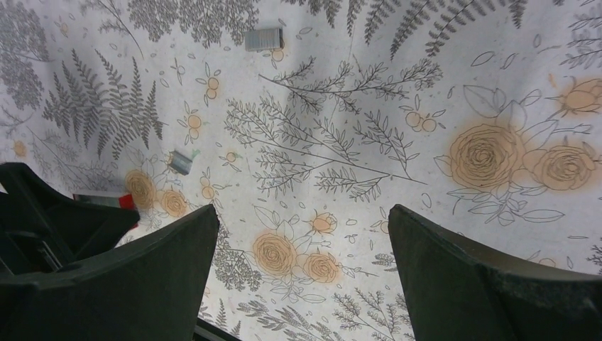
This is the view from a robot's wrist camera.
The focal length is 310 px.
Operator: From point [272, 245], how far is point [226, 250] (centimeters)?
Robot: 4.7 centimetres
Operator: How far does the camera sit from point [226, 250] (centimeters)?
Robot: 27.6 centimetres
Operator: What is the Euclidean distance between point [494, 121] and point [451, 298] (centimeters)?
Robot: 13.6 centimetres
Operator: Of the two, point [487, 182] and point [272, 245], which one is farther back?
Robot: Point [272, 245]
Operator: I'd like the distance from the camera to point [263, 77]. (in centimeters)
Robot: 22.2 centimetres
Operator: Which object lies further away from the lens, point [494, 121] or point [50, 66]?
Robot: Point [50, 66]
Operator: Tell me how far into the scene point [451, 298] sits, measured from the camera. (in centimeters)
Robot: 8.6 centimetres
